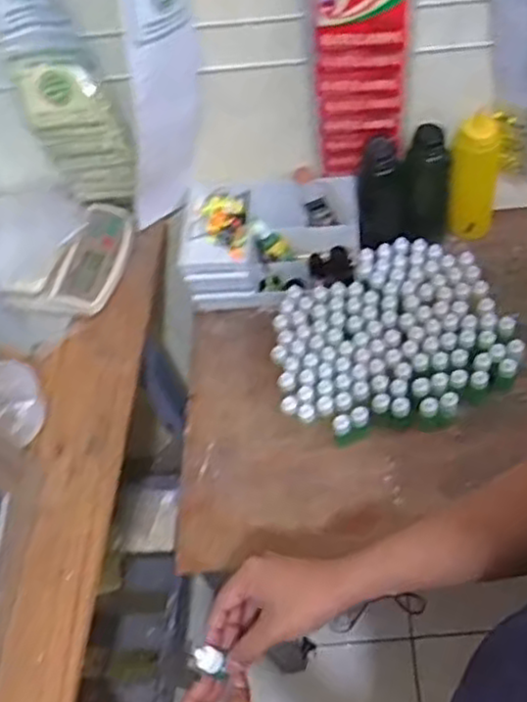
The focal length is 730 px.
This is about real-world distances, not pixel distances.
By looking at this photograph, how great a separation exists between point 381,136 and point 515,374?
1.106 ft

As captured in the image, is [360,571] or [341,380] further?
[341,380]

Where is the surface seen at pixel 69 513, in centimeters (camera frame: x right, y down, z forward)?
(-20.1, 17.0, 80.1)

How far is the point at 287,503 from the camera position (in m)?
0.863

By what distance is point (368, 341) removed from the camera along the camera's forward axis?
89.3cm

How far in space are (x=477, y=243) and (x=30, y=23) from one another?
1.991 feet

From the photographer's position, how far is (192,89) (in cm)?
86.4

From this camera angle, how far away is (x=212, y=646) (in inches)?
24.88

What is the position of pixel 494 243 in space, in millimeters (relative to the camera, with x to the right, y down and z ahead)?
(323, -151, 987)

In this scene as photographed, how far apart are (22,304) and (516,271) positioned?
0.634 metres

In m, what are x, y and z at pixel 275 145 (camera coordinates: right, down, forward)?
(0.018, -0.270, 0.949)

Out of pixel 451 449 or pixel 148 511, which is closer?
pixel 451 449

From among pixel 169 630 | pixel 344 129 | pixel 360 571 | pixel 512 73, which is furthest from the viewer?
pixel 169 630

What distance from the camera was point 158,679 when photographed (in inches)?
43.53

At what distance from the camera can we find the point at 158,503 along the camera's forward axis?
124.6 cm

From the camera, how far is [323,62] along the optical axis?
793 millimetres

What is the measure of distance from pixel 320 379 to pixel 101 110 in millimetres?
403

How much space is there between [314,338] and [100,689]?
63.9 centimetres

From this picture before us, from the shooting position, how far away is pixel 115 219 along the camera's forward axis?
3.232ft

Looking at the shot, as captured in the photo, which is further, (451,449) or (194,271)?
(194,271)

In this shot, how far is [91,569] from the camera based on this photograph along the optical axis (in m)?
0.773

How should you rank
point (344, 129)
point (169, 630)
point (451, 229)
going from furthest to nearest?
point (169, 630) → point (451, 229) → point (344, 129)

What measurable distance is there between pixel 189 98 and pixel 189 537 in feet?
1.682
